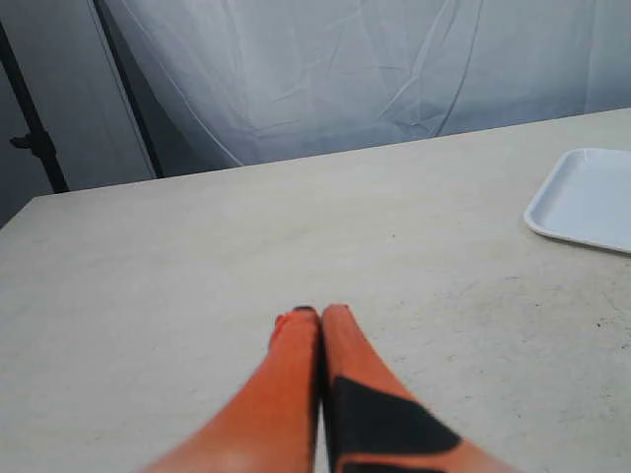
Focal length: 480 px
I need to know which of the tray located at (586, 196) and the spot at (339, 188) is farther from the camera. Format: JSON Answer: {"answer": "spot at (339, 188)"}
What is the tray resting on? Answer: The tray is on the table.
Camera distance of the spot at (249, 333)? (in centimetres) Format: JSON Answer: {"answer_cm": 41.1}
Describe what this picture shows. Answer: A mostly bare, pale table with a shallow white tray partly in view at the right, a grey-white sheet behind the table, and the blurry orange and black fingers of the gripper in front.
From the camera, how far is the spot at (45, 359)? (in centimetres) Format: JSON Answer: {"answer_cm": 41.9}
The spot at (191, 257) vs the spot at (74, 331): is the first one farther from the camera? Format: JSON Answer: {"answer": true}
